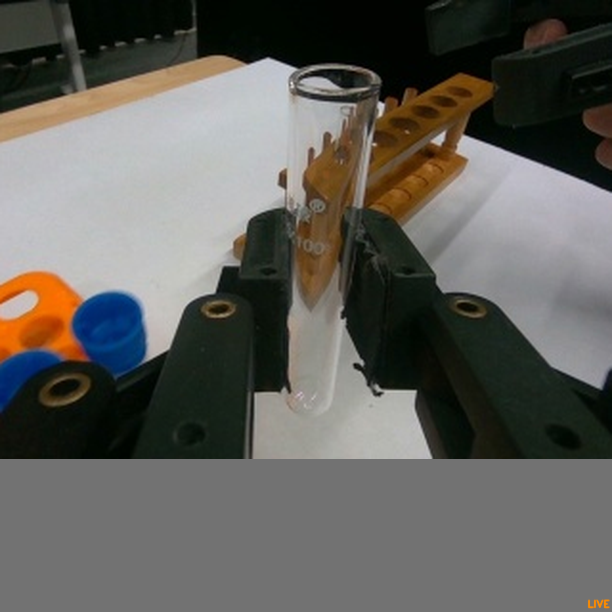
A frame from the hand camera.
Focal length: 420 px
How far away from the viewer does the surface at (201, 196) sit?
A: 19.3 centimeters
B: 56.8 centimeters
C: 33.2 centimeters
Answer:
C
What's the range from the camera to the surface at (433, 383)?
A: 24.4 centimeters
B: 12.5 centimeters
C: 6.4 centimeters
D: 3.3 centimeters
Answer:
C
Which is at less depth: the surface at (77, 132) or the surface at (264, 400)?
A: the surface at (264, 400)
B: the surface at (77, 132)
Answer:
A
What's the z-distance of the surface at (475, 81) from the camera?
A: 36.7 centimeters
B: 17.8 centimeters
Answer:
A
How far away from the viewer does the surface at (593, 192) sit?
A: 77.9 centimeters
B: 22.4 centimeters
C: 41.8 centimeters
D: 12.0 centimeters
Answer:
C
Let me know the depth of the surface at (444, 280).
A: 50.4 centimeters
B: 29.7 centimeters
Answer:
B
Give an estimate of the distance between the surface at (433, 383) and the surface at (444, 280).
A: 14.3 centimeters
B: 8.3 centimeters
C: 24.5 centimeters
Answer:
C
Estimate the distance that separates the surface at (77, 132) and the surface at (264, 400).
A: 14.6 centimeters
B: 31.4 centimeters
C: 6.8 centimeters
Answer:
B
